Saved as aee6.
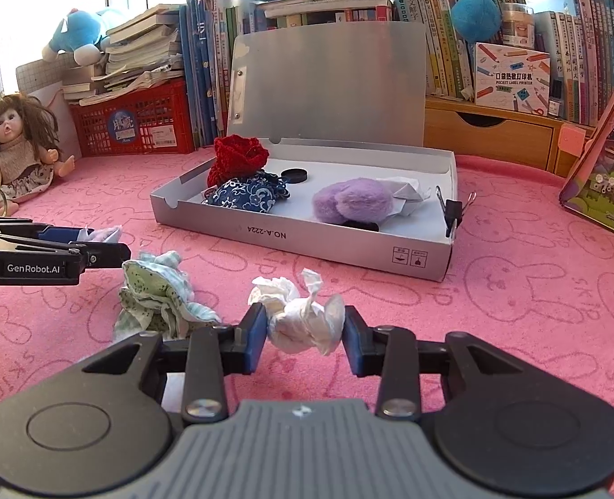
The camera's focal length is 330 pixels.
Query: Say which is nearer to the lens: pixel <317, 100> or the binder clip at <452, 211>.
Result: binder clip at <452, 211>
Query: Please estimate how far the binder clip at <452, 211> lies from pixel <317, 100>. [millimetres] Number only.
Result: 296
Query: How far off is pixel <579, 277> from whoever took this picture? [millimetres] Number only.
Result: 225
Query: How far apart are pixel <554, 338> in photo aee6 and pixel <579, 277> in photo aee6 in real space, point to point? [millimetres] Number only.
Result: 92
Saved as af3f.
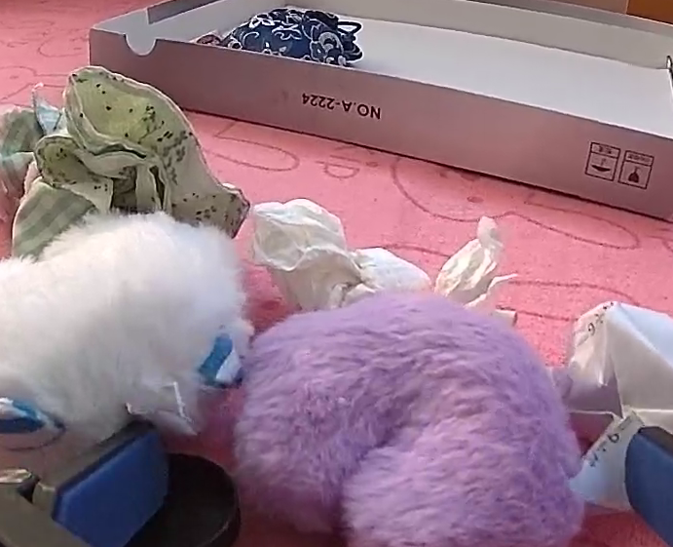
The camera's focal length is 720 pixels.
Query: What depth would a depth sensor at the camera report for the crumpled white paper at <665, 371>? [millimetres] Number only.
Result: 147
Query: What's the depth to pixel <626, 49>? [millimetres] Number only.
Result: 443
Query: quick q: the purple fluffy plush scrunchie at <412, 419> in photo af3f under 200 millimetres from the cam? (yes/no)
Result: yes
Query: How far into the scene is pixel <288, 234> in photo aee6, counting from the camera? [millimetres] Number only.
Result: 274
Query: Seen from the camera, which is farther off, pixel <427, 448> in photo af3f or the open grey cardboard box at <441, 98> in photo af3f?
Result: open grey cardboard box at <441, 98> in photo af3f
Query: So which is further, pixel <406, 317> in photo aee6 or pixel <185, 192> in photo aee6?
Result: pixel <185, 192> in photo aee6
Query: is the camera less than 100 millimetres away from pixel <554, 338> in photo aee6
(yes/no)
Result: no
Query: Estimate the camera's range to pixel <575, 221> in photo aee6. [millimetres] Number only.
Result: 298
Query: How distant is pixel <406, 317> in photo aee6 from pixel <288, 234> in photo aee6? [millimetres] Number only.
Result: 116
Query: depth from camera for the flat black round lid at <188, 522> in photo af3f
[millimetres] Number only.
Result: 143
